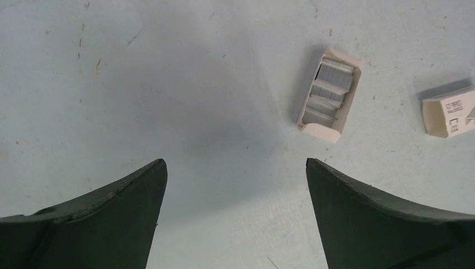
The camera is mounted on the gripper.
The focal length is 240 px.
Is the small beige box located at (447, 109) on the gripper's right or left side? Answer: right
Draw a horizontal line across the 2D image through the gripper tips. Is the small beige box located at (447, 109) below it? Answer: no
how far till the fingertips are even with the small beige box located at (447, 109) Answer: 1.9 inches
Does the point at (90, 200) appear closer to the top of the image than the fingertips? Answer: no
